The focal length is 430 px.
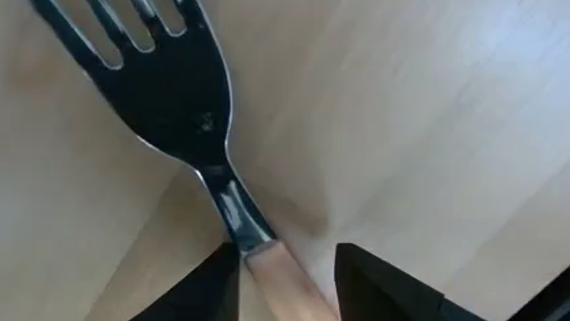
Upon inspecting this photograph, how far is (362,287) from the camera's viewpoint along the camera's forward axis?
0.087 meters

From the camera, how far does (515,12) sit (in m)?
0.104

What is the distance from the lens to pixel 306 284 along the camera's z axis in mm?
115

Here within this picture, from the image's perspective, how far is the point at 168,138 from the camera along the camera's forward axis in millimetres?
88

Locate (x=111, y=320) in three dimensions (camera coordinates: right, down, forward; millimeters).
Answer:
(-47, 43, 109)

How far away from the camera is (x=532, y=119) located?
123 mm

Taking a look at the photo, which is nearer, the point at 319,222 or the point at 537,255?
the point at 319,222

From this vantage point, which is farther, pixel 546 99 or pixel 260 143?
pixel 546 99

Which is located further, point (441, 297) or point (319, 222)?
point (319, 222)

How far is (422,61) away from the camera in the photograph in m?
0.102

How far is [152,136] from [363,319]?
2.24 inches

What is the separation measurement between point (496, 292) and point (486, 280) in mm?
12

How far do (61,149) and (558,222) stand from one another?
0.158 m

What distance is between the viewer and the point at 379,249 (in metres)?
0.131

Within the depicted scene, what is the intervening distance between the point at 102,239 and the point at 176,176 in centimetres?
2.4

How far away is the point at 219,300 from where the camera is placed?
0.233 ft

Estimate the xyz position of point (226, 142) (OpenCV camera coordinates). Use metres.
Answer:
(-0.013, -0.004, 0.093)

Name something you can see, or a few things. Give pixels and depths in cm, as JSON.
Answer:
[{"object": "fork", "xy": [166, 69], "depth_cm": 8.1}]
